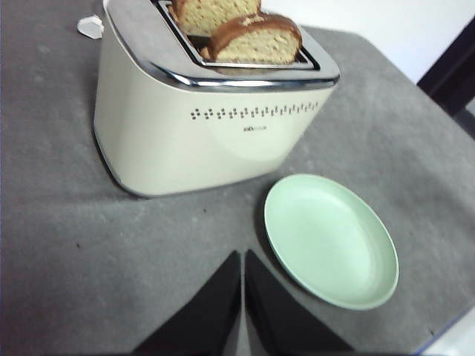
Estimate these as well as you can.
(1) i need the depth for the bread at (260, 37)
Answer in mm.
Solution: I'd say 312 millimetres.
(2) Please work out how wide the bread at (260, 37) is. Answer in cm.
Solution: Around 4.2 centimetres, I'd say.
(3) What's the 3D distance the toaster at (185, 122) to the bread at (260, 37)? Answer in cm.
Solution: 10.4 centimetres or so.
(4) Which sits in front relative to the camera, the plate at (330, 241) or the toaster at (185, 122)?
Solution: The toaster, it seems.
